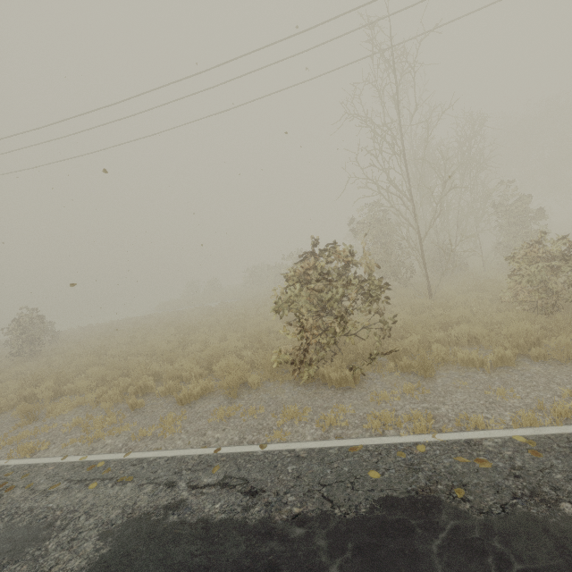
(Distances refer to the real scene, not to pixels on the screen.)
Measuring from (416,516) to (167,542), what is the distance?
8.64ft

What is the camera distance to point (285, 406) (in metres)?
5.95

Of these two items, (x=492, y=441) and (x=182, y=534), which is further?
(x=492, y=441)

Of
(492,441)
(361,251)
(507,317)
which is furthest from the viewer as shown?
(361,251)

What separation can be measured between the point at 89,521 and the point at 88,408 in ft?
17.2

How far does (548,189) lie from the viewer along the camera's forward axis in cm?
3334

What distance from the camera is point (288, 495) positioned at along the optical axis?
343 cm

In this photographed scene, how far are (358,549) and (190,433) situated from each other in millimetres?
3940

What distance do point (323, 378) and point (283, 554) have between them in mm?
4077

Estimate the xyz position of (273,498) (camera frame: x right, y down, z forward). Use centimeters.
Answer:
(-14, 255, 343)

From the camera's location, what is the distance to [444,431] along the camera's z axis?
4.10m

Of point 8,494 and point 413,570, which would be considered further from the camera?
point 8,494

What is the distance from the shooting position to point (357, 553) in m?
2.61

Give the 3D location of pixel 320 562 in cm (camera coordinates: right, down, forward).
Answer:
(31, 250, 259)

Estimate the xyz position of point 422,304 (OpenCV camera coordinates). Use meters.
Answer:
(5.48, 0.74, 11.51)

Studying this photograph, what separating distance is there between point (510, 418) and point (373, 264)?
357 centimetres

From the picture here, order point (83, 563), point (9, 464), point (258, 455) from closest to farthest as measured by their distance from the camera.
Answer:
point (83, 563) < point (258, 455) < point (9, 464)

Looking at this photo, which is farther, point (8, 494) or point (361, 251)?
point (361, 251)

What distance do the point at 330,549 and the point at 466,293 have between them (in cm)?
1206

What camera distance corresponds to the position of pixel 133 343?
49.8 feet

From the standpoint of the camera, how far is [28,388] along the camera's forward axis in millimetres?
9625

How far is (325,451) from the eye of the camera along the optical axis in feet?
13.5

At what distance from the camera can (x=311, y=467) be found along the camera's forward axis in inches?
151
